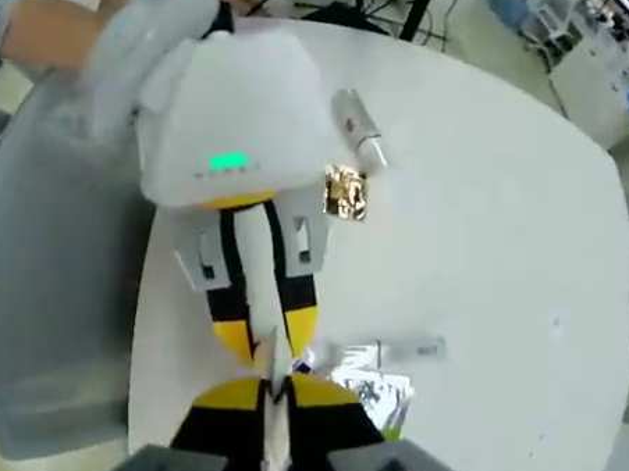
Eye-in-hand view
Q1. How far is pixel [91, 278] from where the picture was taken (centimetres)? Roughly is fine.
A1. Roughly 25 cm.

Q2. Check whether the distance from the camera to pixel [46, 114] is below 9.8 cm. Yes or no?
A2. no

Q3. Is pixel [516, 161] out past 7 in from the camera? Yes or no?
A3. yes

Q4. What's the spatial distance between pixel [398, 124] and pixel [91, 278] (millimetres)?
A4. Close to 431 mm.

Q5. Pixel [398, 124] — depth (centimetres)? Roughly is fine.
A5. That's 37 cm.

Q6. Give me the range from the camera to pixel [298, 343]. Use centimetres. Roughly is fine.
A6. Depth: 18 cm.

